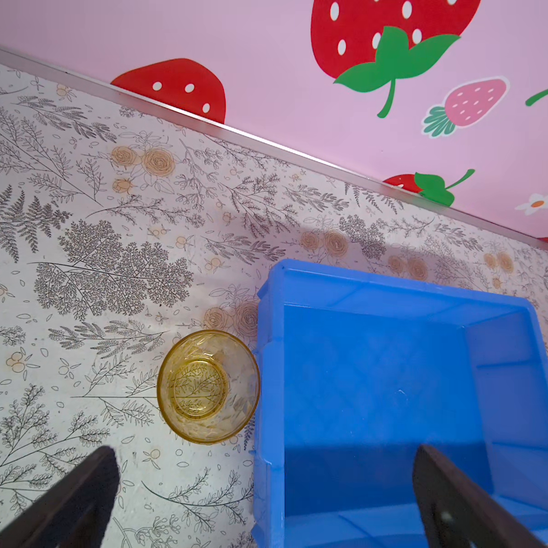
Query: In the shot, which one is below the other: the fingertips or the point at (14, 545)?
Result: The point at (14, 545).
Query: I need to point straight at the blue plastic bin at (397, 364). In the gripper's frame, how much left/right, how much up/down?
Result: 17.9 centimetres right, 18.3 centimetres down.
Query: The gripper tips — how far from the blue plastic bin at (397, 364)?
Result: 36.7 centimetres.
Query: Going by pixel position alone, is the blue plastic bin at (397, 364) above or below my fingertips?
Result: Above.
